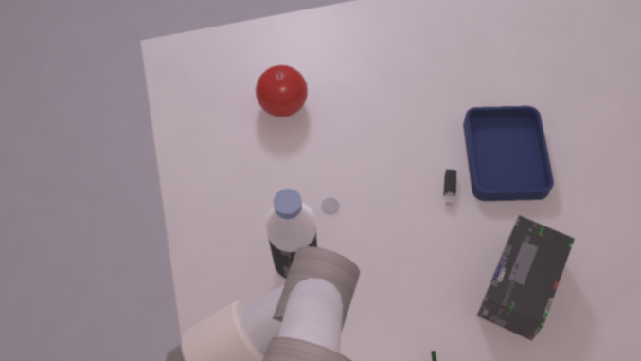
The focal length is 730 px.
### Of the bottle at (289, 229) and the plug at (450, 186), which one is farther from the camera?
a: the plug b: the bottle
a

### Of the spot at pixel (3, 309) and the box at (526, 278), which one is farther from the camera?
a: the spot at pixel (3, 309) b: the box at (526, 278)
a

### Of the spot at pixel (93, 201) and the spot at pixel (396, 298), which one is farther from the camera?
a: the spot at pixel (93, 201) b: the spot at pixel (396, 298)
a

### Of the spot at pixel (222, 233) and the spot at pixel (270, 230), which one is farther from the camera?
a: the spot at pixel (222, 233) b: the spot at pixel (270, 230)
a

### Of the tray at (507, 153) and the spot at pixel (303, 1), which one is farther from the camera?
a: the spot at pixel (303, 1) b: the tray at (507, 153)
a

### Measure the plug at (450, 186) to the box at (526, 278), straight line.
a: 0.170 m b: 0.284 m c: 0.102 m
a

